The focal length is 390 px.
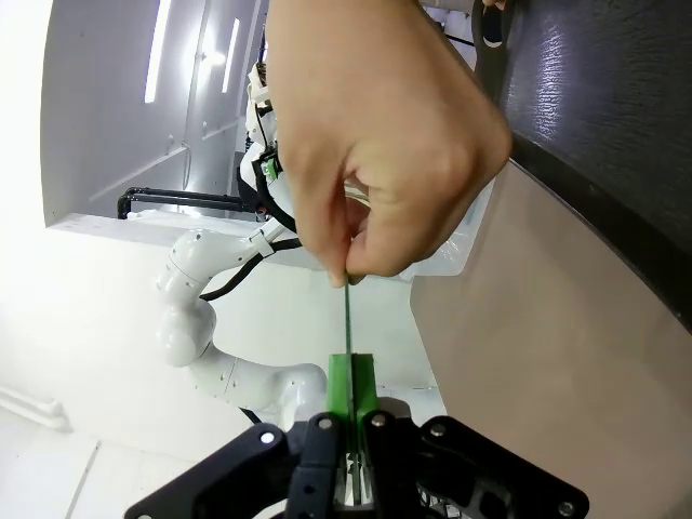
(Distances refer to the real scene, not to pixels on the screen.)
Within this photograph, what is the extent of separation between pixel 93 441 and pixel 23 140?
7.185 feet

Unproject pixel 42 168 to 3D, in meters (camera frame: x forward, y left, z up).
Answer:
(1.498, 1.531, 0.502)

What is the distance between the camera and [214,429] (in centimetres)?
231.0

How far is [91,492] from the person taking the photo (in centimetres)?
198.1

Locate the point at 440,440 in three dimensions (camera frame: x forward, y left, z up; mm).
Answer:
(97, -25, -47)

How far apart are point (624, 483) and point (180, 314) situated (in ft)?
2.575

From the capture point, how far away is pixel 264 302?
6.331 ft

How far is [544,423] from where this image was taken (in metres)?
0.358

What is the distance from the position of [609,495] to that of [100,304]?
2.241 metres

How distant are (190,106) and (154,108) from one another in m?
0.888

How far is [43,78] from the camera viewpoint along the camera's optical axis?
1.307 metres

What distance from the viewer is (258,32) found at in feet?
17.287

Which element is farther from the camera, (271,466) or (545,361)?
(545,361)

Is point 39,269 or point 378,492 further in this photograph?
point 39,269

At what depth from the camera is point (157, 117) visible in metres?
2.845

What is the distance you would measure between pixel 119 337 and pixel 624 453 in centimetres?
229.4

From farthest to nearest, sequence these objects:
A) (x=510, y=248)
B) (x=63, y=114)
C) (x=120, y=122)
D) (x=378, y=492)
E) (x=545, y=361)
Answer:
(x=120, y=122) → (x=63, y=114) → (x=510, y=248) → (x=545, y=361) → (x=378, y=492)

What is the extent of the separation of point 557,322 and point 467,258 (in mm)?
257

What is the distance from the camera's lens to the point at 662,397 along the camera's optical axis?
0.215 metres

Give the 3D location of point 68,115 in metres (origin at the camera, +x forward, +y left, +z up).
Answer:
(1.622, 1.507, 0.827)

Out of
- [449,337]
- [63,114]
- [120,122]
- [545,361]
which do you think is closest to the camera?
[545,361]

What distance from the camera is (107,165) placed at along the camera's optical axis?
2.224m
